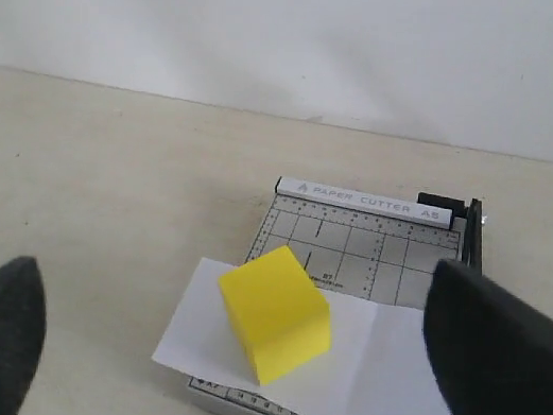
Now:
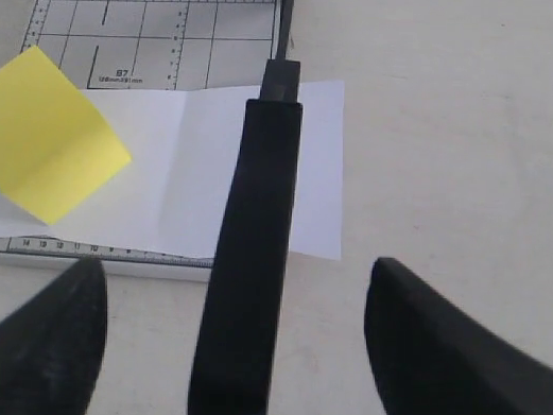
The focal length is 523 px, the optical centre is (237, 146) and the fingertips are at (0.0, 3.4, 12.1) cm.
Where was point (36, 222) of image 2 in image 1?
[251, 380]
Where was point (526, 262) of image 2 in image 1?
out of view
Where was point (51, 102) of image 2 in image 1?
[295, 289]
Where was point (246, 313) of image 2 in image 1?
out of view
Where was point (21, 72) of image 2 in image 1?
[276, 262]
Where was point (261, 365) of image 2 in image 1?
out of view
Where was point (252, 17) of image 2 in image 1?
[436, 257]
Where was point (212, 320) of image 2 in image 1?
out of view
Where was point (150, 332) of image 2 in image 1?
out of view
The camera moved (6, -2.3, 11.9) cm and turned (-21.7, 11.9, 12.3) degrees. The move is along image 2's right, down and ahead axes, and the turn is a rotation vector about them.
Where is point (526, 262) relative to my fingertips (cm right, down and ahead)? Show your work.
Same point in image 1: out of view, so can't triangulate
Estimated depth ≈ 30.1 cm
Right of the camera ≈ 16.4 cm
Down from the camera ≈ 6.6 cm
From the fingertips = (right, down, depth) − fingertips = (16.4, 6.6, 30.1) − (0.0, 3.4, 12.1) = (16.4, 3.2, 18.0) cm
Between the fingers? no
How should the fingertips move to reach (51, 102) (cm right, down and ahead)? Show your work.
Same point in image 1: (295, 289)
Lens distortion: small
Corrected for the turn = (295, 289) rotated by (21.7, -11.9, -12.3) degrees = (193, 84)
Disparity in x = 193 − 51 = 142 px
Pixels from centre = 193 − 237 = -44 px
Depth = (focal length × move right − pixels from centre × move ahead) ÷ disparity = (523 × 6 − (-44) × 11.9) ÷ 142 = (3138 − (-523.6)) ÷ 142 = 3661.6 ÷ 142 = 25.8 cm
Right of the camera = (x − centre x) × depth ÷ focal length = (51 − 237) × 25.8 ÷ 523 = -9.2 cm
Down from the camera = (y − centre y) × depth ÷ focal length = (102 − 146) × 25.8 ÷ 523 = -2.2 cm
From the fingertips = (right, down, depth) − fingertips = (-9.2, -2.2, 25.8) − (0.0, 3.4, 12.1) = (-9.2, -5.6, 13.7) cm
Between the fingers? no
